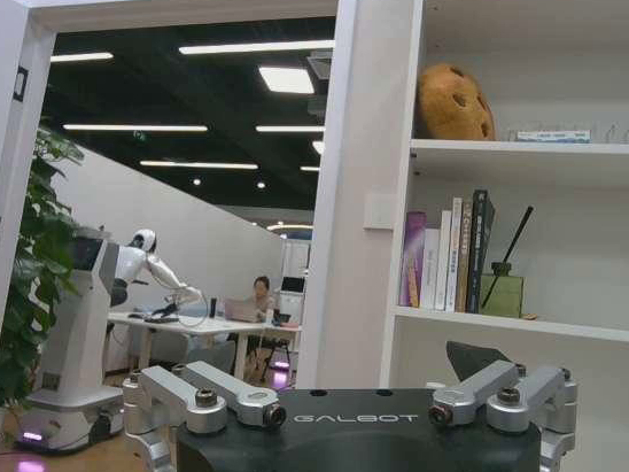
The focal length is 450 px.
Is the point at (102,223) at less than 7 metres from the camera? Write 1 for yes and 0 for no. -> 1
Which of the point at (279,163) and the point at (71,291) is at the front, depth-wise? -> The point at (71,291) is closer to the camera.
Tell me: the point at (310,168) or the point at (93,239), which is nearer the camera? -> The point at (93,239) is in front.
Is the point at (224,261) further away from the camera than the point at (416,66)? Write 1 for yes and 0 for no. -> 1
